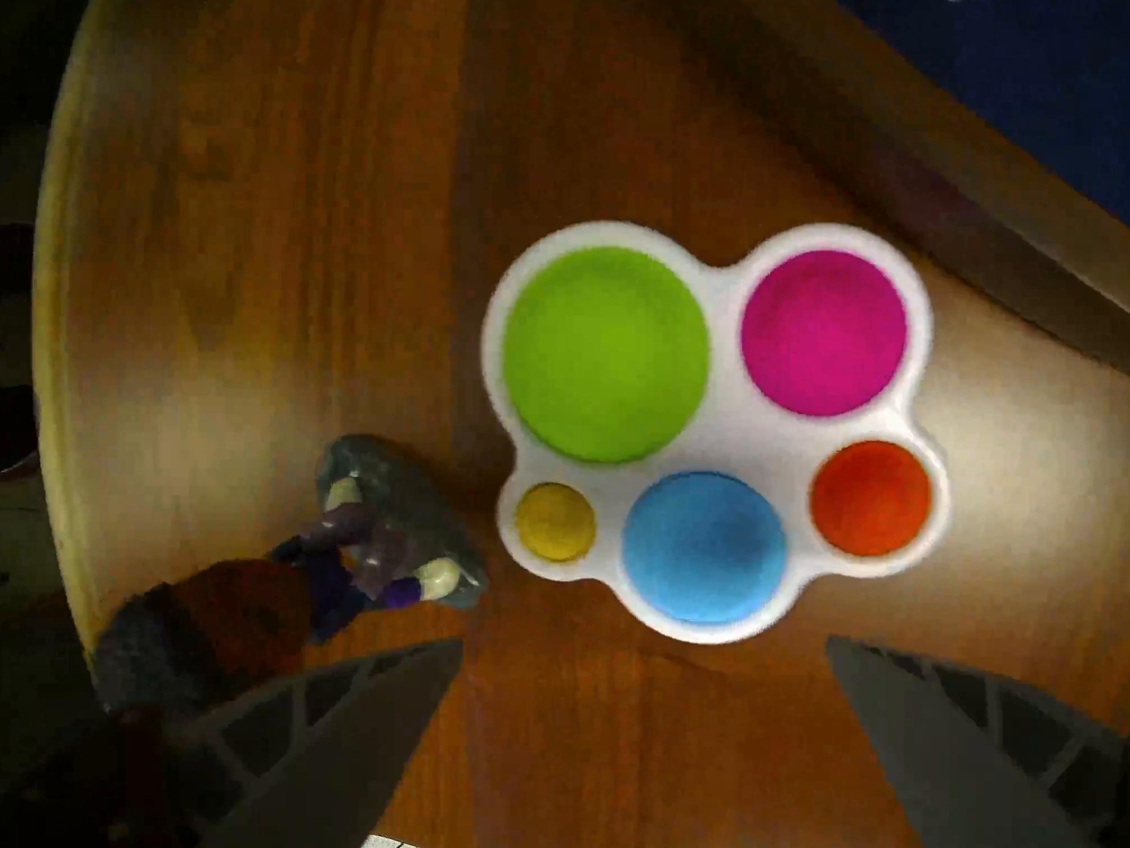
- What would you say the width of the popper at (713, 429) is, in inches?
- Measured across, the popper at (713, 429) comes to 4.5 inches.
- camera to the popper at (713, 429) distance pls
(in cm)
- The popper at (713, 429) has a depth from the camera of 15.2 centimetres.
